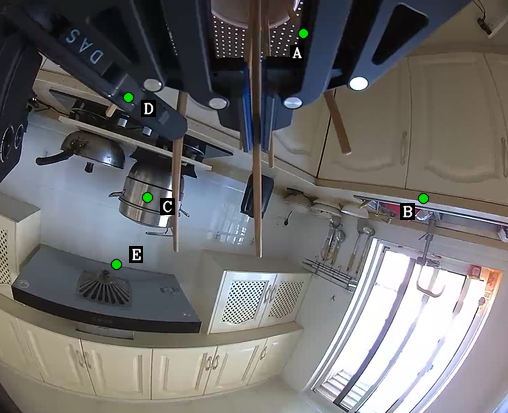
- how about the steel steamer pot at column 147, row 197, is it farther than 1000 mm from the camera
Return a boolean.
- False
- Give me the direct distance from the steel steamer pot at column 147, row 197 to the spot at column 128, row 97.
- Approximately 760 mm.
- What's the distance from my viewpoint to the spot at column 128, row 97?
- Approximately 86 mm.
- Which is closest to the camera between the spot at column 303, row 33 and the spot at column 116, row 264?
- The spot at column 303, row 33.
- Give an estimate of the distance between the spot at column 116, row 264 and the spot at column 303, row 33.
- Approximately 1337 mm.
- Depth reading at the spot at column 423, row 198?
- Approximately 521 mm.
